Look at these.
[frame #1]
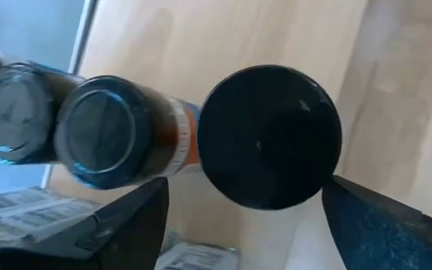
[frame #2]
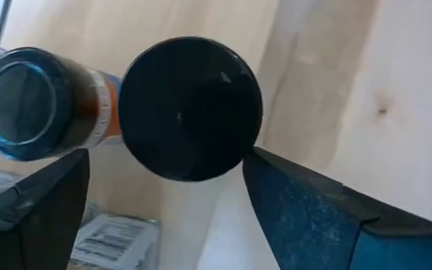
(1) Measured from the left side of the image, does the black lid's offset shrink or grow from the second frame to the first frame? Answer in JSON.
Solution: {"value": "grow"}
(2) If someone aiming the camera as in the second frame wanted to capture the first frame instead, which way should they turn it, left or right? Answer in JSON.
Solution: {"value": "left"}
